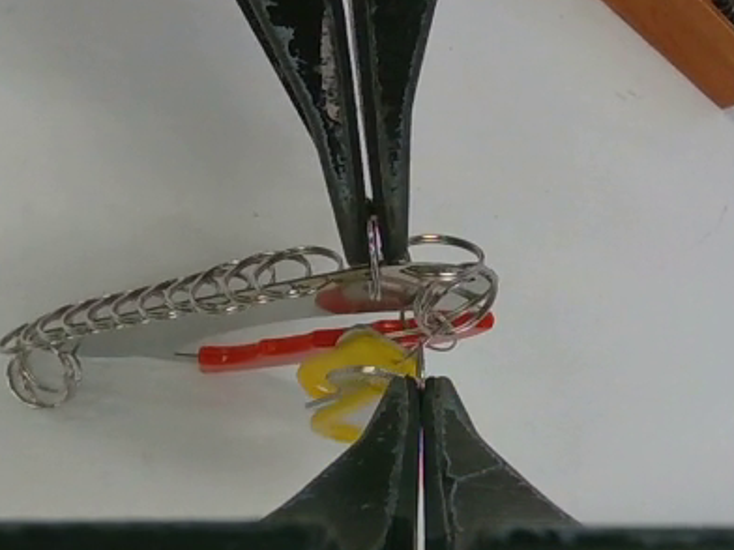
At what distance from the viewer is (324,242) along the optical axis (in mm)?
324

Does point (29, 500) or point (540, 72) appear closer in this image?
point (29, 500)

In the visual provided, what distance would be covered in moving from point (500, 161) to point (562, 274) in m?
0.07

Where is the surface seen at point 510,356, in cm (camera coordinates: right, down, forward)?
(7.3, 4.1, 36.4)

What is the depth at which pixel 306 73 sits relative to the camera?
0.439 feet

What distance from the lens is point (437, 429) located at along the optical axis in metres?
0.11

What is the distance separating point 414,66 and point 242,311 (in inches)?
3.29

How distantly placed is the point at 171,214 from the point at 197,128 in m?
0.04

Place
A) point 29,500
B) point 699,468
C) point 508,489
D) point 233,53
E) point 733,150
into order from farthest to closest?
point 733,150 > point 699,468 > point 233,53 > point 29,500 > point 508,489

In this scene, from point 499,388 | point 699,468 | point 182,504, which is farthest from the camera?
point 699,468

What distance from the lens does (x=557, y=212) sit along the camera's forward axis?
41.0cm

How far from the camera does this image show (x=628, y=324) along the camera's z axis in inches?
16.48

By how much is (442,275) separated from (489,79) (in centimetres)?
27.0

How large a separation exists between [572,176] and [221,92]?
0.21m

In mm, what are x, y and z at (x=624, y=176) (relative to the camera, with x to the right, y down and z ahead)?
(163, -62, 452)

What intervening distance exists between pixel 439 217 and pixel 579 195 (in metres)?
0.11

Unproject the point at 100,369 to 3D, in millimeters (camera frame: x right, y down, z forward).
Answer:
(-93, 33, 263)

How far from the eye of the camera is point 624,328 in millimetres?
416

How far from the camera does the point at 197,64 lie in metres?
0.31

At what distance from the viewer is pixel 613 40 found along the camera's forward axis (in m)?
0.48

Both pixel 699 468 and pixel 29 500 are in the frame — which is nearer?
pixel 29 500

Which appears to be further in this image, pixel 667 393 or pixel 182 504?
pixel 667 393

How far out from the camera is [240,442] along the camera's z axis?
0.28m
